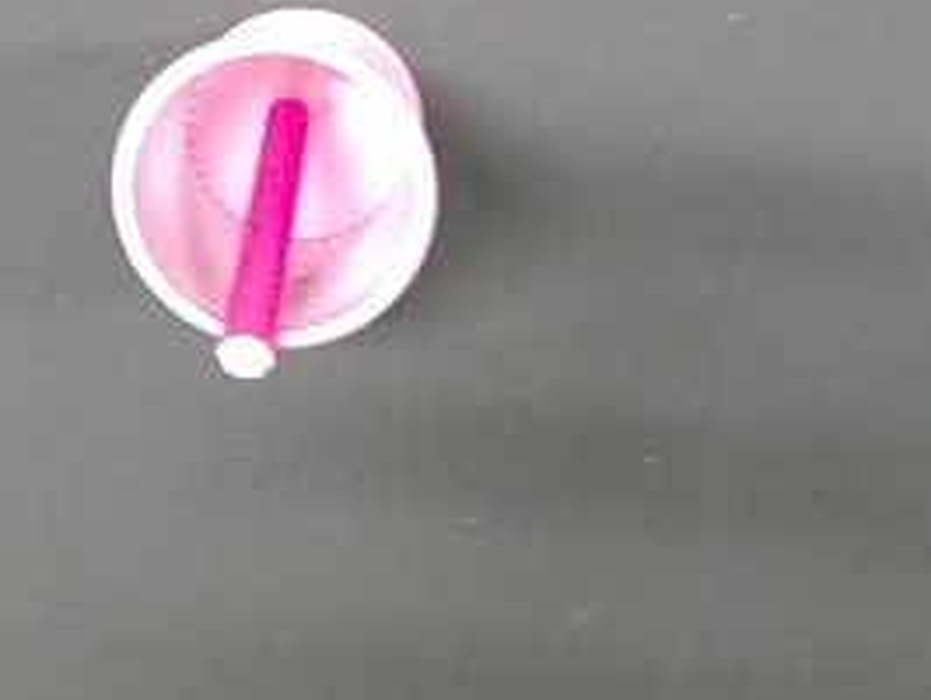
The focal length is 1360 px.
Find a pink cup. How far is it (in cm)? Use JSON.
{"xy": [204, 215], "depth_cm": 45.3}
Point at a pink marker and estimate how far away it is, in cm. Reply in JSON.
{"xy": [260, 288], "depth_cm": 35.4}
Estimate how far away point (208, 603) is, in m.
0.537
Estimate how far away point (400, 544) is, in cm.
52.5
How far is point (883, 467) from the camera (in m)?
0.508
